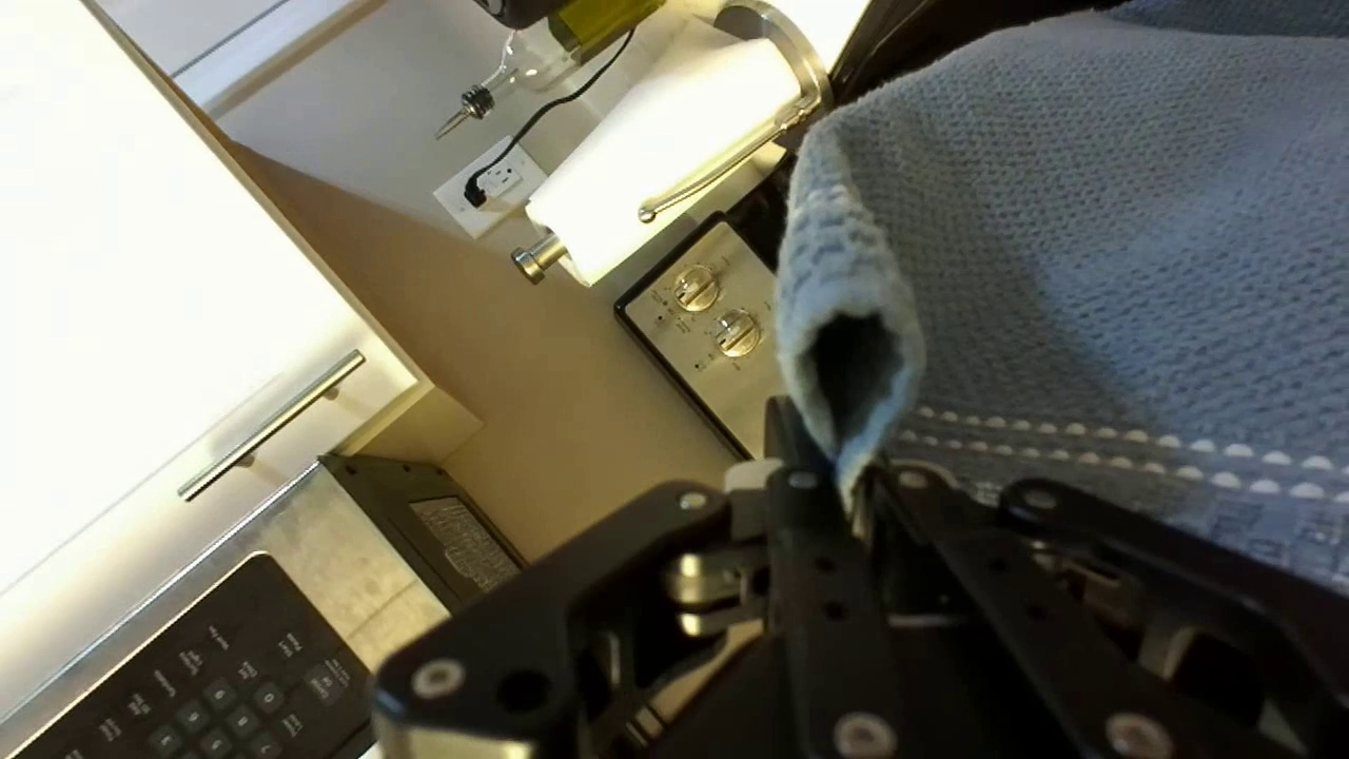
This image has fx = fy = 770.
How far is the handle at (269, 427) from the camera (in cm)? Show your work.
Physical size ~ 15.1 cm
Opposite edges: (183, 497), (361, 355)
Size in the image = sqrt((361 - 183)**2 + (497 - 355)**2) = 228 px
Depth = focal length * physical size / size in the image = 770 * 15.1 / 228 = 51.0 cm
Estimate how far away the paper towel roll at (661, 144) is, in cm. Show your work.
Physical size ~ 28.1 cm
Opposite edges: (564, 244), (764, 39)
Size in the image = sqrt((764 - 564)**2 + (244 - 39)**2) = 286 px
Depth = focal length * physical size / size in the image = 770 * 28.1 / 286 = 75.7 cm
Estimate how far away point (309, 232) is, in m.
0.918
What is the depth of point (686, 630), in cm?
12.3
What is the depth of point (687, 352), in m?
0.849
